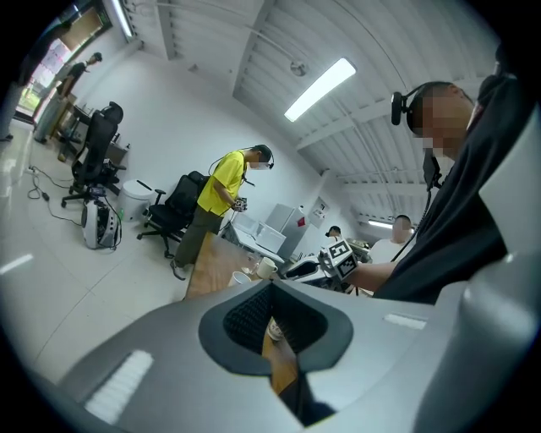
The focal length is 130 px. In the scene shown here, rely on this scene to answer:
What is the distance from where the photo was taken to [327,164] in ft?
8.899

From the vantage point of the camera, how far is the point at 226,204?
1202 mm

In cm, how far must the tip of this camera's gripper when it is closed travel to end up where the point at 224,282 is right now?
46.1

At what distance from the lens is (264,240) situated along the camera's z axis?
1.476m

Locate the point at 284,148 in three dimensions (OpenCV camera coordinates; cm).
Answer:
(30.5, -138.6, 246.1)

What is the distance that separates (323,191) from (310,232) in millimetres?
996

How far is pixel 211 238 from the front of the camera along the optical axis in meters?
0.857

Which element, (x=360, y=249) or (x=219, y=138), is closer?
(x=219, y=138)

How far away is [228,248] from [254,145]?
2046 mm

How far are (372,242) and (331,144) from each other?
3589 millimetres

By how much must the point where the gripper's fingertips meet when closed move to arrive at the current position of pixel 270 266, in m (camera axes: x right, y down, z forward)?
(-0.001, 0.253, 0.612)

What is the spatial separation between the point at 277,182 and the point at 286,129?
1.175 metres

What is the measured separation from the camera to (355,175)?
2388 millimetres

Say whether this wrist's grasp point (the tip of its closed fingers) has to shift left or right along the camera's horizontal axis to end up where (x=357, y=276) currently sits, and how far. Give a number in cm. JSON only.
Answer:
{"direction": "right", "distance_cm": 24.7}

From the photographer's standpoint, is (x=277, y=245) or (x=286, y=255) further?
(x=286, y=255)

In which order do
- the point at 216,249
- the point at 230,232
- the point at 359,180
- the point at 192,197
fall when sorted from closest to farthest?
the point at 216,249 < the point at 192,197 < the point at 230,232 < the point at 359,180

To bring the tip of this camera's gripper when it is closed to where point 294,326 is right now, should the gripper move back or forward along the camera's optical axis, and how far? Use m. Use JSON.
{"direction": "back", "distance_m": 0.038}

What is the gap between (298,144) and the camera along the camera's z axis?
248.8 centimetres

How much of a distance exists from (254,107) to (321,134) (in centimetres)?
141.4

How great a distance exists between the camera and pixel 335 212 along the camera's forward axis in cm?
303.0

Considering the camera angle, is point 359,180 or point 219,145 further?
point 359,180

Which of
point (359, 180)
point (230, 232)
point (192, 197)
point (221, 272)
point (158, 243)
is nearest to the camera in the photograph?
point (221, 272)

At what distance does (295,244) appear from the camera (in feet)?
7.198

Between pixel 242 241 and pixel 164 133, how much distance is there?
2.256 metres

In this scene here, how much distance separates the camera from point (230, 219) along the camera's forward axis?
223.0cm

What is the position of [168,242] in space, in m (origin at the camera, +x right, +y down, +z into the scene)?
(-1.516, 0.410, 1.600)

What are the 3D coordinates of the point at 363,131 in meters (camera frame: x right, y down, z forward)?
(1.395, -1.241, 1.433)
